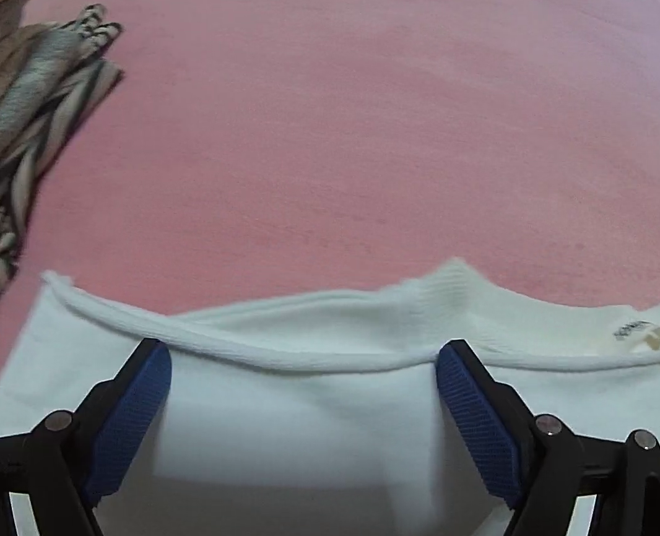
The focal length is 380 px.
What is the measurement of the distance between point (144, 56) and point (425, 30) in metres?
0.189

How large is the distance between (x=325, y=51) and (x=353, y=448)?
0.202 metres

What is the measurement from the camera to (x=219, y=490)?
9.6cm

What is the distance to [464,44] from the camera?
204 mm

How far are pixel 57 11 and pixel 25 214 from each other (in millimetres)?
356

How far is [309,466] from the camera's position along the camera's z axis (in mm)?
99

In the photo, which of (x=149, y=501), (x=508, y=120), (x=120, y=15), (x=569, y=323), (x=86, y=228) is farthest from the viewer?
(x=120, y=15)

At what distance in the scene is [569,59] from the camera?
0.680ft

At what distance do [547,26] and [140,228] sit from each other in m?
0.332

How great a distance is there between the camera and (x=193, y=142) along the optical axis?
0.162 meters

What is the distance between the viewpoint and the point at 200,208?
0.144 metres

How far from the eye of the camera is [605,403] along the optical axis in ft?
0.322

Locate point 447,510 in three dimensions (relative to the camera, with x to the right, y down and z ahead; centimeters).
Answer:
(3.6, 7.2, 9.3)

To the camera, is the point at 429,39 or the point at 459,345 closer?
the point at 459,345

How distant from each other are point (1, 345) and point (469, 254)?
0.193 metres

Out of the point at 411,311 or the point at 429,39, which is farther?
the point at 429,39

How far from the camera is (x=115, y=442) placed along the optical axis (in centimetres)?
7.2

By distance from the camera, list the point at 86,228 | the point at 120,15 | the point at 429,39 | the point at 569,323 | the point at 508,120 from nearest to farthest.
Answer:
1. the point at 569,323
2. the point at 86,228
3. the point at 508,120
4. the point at 429,39
5. the point at 120,15

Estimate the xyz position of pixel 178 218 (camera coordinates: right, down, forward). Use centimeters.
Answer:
(-6.0, -1.9, 14.2)

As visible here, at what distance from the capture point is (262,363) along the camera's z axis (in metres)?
0.108

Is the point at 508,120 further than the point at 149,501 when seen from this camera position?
Yes

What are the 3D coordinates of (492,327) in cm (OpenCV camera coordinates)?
(5.3, 2.0, 11.6)

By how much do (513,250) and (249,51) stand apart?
182 millimetres
